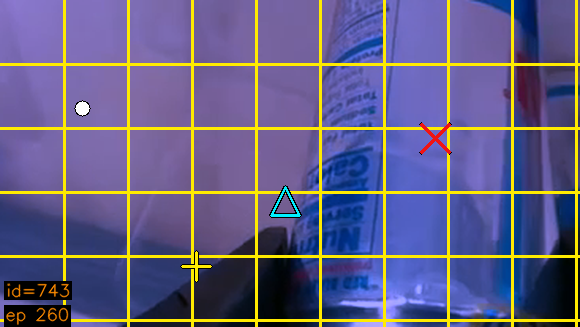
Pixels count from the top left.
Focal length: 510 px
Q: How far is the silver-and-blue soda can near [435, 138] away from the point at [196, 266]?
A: 270 mm
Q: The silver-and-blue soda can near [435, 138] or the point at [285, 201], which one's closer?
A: the silver-and-blue soda can near [435, 138]
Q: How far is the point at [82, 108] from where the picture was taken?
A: 267 mm
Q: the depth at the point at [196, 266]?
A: 333 mm
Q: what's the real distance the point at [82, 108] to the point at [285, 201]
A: 109 mm
